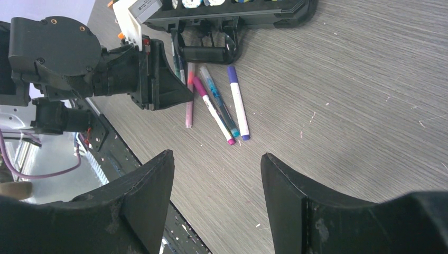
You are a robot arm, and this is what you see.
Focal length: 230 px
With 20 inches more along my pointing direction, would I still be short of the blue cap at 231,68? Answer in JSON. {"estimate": false}
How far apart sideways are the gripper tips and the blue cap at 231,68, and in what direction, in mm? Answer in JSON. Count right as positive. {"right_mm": 20}
